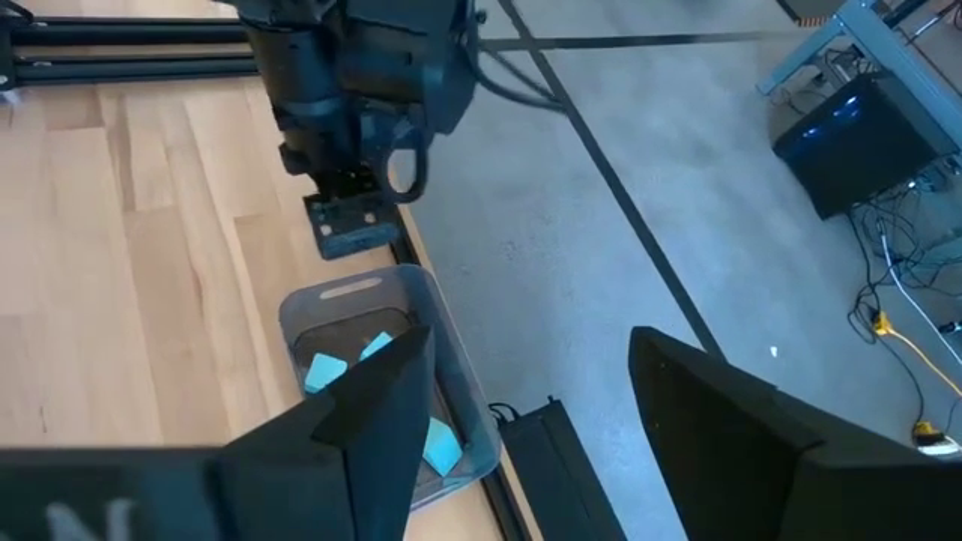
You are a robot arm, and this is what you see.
Input: The teal block near <442, 448> closer than 60 cm to the fingertips? (yes/no)
Output: yes
